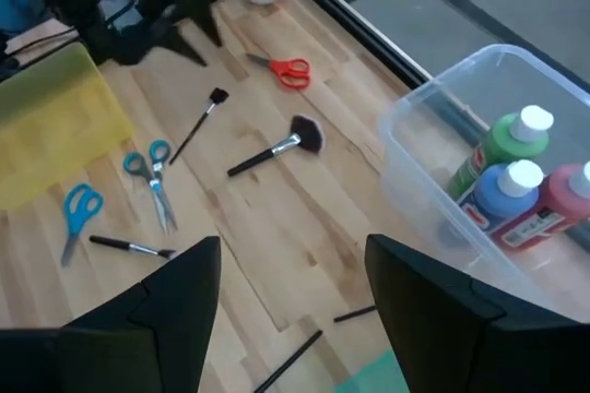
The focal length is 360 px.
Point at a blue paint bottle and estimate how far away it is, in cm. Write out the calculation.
Location: (502, 195)
Opposite edges: (488, 169), (518, 215)
Size in pixels = sqrt((518 - 488)**2 + (215 - 169)**2) = 55 px
Physical size ~ 4.8 cm
Distance from the camera = focal length * physical size / size in pixels = 360 * 4.8 / 55 = 31.4 cm
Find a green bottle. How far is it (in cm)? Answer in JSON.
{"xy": [516, 141], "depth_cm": 33.7}
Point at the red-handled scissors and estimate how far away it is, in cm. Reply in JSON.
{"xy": [293, 70], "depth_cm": 58.0}
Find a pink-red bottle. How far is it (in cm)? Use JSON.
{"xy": [577, 187], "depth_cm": 30.3}
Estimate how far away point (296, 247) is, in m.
0.468
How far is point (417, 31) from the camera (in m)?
1.689
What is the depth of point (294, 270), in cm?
45.6
